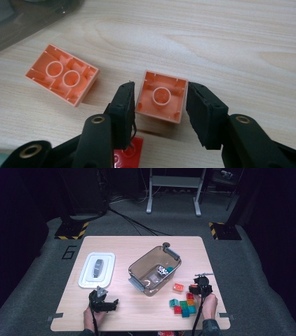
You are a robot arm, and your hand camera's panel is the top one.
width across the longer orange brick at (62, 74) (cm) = 3.0
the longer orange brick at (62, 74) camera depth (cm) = 11.6
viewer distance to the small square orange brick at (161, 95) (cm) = 10.1
